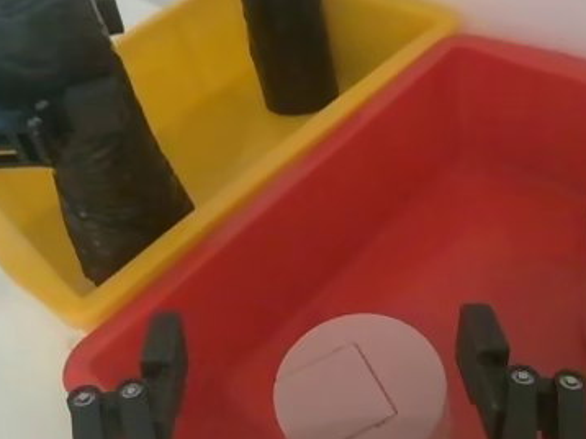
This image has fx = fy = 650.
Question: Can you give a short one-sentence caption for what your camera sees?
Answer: A gripper is poised around a pale round object at a red bin, with a yellow bin holding dark objects beside it.

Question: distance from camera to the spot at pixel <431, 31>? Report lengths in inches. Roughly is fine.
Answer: 13 inches

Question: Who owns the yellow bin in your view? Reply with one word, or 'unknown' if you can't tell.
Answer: Unknown

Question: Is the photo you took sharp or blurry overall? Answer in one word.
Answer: Blurry

